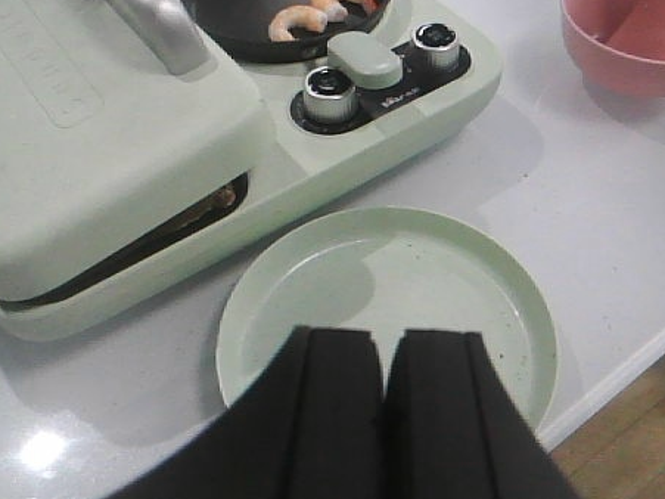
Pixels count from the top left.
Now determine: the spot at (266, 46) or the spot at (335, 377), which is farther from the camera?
spot at (266, 46)
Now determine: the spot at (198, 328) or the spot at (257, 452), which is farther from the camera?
spot at (198, 328)
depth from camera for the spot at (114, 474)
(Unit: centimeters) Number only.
38.2
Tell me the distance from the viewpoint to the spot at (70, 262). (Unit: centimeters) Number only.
35.8
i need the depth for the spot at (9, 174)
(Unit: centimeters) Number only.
36.4
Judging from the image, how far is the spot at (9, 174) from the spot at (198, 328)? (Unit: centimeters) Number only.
13.1
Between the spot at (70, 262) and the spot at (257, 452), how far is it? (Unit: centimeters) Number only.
30.0
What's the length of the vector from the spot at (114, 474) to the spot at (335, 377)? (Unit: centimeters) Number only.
31.6
